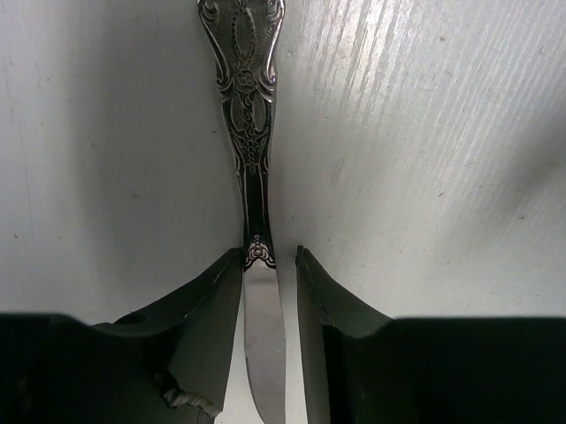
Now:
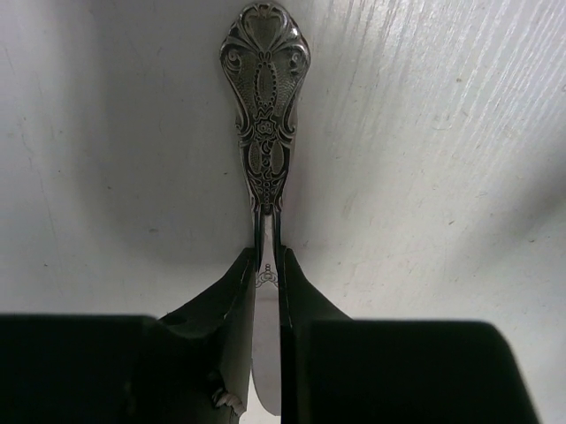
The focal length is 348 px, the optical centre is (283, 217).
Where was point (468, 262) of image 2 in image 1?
[459, 242]
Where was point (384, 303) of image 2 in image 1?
[375, 290]
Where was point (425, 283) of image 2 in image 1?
[417, 265]
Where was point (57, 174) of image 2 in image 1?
[40, 128]
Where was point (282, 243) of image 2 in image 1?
[270, 213]
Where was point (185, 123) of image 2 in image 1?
[175, 74]
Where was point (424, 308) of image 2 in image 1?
[416, 297]
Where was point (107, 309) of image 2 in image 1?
[79, 293]
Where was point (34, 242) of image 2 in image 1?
[7, 208]
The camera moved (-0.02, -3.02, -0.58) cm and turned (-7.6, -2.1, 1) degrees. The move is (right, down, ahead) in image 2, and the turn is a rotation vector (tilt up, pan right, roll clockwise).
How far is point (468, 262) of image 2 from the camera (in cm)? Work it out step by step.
Same point in image 1: (459, 242)
Lens distortion: small
Without the rotation = (459, 242) rotated by (7.6, 2.1, -1) degrees = (475, 193)
Shift in y = 193 - 262 = -69 px
Pixels from centre = 193 - 217 = -24 px
Depth = (focal length * move down - pixels from centre * move ahead) / shift = (348 * (-3.02) - (-24) * (-0.58)) / (-69) = (-1050.96 - 13.92) / (-69) = -1064.88 / (-69) = 15.4 cm
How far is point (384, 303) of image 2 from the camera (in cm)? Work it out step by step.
Same point in image 1: (375, 290)
Lens distortion: small
Without the rotation = (375, 290) rotated by (7.6, 2.1, -1) degrees = (388, 242)
Shift in y = 242 - 303 = -61 px
Pixels from centre = 242 - 217 = 25 px
Depth = (focal length * move down - pixels from centre * move ahead) / shift = (348 * (-3.02) - 25 * (-0.58)) / (-61) = (-1050.96 - (-14.5)) / (-61) = -1036.46 / (-61) = 17.0 cm
